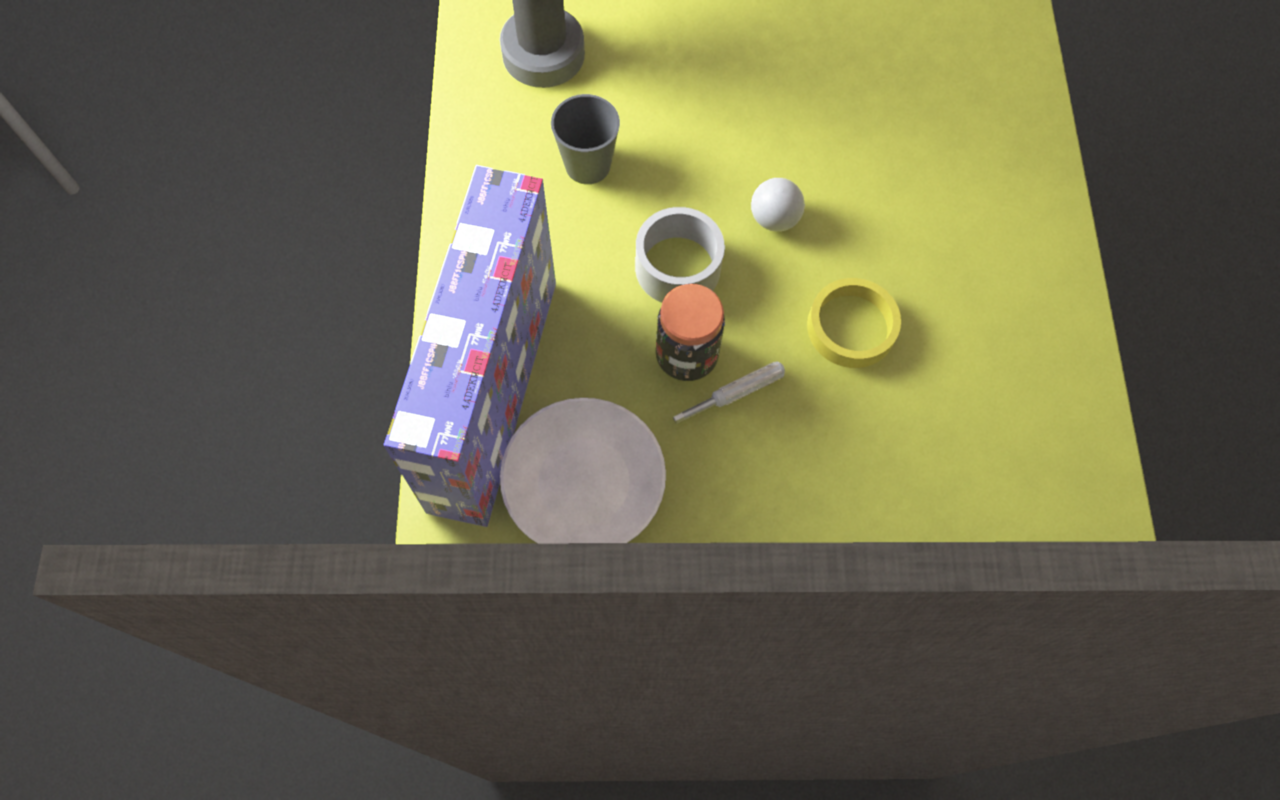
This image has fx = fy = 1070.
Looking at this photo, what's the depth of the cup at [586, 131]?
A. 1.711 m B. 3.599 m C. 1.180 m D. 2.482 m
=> C. 1.180 m
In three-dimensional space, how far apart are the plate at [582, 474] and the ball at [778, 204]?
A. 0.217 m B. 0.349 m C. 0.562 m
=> B. 0.349 m
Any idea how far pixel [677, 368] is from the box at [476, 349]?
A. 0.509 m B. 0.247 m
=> B. 0.247 m
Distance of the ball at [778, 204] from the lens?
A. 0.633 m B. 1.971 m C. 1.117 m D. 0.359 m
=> C. 1.117 m
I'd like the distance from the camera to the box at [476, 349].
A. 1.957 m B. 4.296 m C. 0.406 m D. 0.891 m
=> D. 0.891 m
